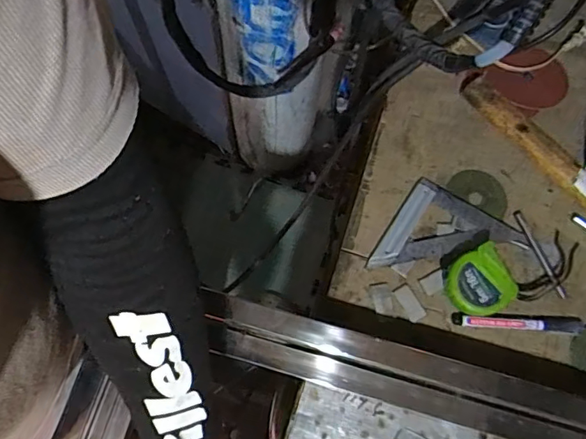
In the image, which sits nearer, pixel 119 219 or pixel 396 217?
pixel 119 219

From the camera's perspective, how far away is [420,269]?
0.55m

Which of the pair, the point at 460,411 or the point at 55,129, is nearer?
the point at 55,129

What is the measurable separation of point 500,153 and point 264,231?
865 millimetres

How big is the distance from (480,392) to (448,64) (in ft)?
1.03

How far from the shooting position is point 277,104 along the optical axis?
105.1 cm

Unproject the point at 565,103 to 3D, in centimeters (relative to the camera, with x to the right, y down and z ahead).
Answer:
(33.6, -14.2, 62.7)

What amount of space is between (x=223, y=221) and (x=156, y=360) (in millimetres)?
1098

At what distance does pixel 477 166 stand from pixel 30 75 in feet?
1.66

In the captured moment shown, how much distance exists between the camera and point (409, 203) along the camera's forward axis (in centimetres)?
57.1

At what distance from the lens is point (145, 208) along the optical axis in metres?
0.28

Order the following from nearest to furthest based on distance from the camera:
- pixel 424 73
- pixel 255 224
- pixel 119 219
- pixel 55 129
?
1. pixel 55 129
2. pixel 119 219
3. pixel 424 73
4. pixel 255 224

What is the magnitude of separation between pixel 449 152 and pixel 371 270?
0.17 meters

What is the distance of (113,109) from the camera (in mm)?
243

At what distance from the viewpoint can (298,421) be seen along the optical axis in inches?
19.66

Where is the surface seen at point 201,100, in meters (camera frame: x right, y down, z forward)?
(-0.223, -0.290, 1.243)

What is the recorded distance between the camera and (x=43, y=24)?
7.53 inches

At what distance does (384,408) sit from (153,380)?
9.98 inches

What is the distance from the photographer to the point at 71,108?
0.717 ft

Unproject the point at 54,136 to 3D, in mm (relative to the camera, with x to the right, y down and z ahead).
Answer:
(-103, -36, 220)

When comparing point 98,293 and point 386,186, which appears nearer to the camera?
point 98,293

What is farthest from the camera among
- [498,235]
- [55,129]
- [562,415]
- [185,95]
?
[185,95]

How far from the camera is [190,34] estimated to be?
0.88 m
